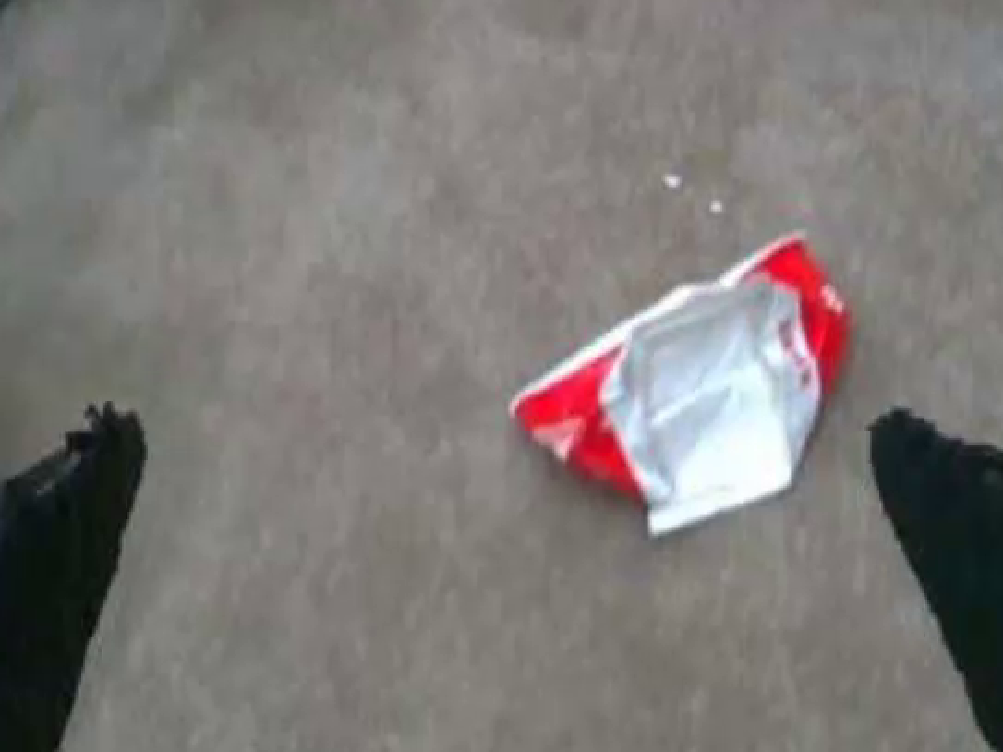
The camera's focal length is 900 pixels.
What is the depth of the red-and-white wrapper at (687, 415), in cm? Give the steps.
Real span ≈ 13.3 cm
Edge pixels: (593, 475), (847, 314)
Apparent span = sqrt((847 - 593)^2 + (475 - 314)^2) = 301 px
Depth = focal length * real span / apparent span = 900 * 13.3 / 301 = 39.8 cm
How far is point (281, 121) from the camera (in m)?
0.65
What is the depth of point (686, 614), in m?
0.41
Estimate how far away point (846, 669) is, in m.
0.38
